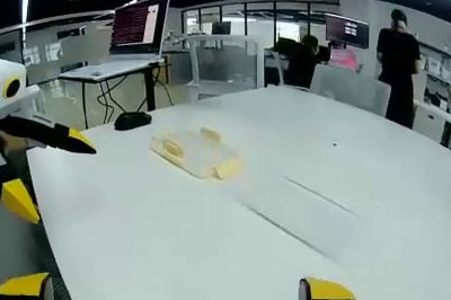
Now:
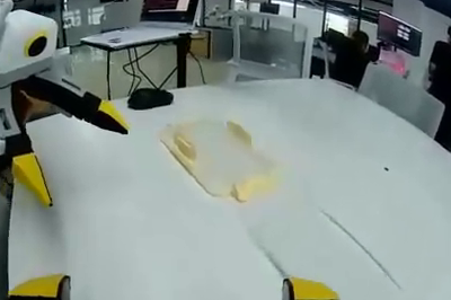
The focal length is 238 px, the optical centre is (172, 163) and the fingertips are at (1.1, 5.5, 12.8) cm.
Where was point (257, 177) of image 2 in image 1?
[229, 162]
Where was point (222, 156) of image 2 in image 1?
[201, 152]
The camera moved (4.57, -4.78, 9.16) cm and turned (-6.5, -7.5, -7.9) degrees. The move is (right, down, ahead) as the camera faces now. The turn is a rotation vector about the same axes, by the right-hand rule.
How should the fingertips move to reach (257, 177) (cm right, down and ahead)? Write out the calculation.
In image 1: (229, 162)
Lens distortion: small
Without the rotation = (229, 162) rotated by (6.5, 7.5, 7.9) degrees = (265, 145)
Shift in y = 145 − 177 = -32 px
Pixels from centre = 145 − 163 = -18 px
Depth = (focal length × move down − pixels from centre × move ahead) / shift = (238 × (-4.78) − (-18) × 9.16) / (-32) = (-1137.64 − (-164.88)) / (-32) = -972.76 / (-32) = 30.4 cm
Right of the camera ≈ 11.5 cm
Down from the camera ≈ 1.9 cm
Offset = (right, down, depth) − fingertips = (11.5, 1.9, 30.4) − (1.1, 5.5, 12.8) = (10.4, -3.6, 17.6) cm
If I closed now, would that point be between the fingertips? no
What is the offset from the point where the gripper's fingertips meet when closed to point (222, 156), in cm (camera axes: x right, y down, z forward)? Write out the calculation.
In image 1: (201, 152)
Lens distortion: small
Without the rotation = (201, 152) rotated by (6.5, 7.5, 7.9) degrees = (237, 131)
Shift in y = 131 − 156 = -25 px
Pixels from centre = 131 − 163 = -32 px
Depth = (focal length × move down − pixels from centre × move ahead) / shift = (238 × (-4.78) − (-32) × 9.16) / (-25) = (-1137.64 − (-293.12)) / (-25) = -844.52 / (-25) = 33.8 cm
Right of the camera ≈ 7.3 cm
Down from the camera ≈ -1.0 cm
Offset = (right, down, depth) − fingertips = (7.3, -1.0, 33.8) − (1.1, 5.5, 12.8) = (6.2, -6.5, 21.0) cm
If I closed now, would that point be between the fingertips? no
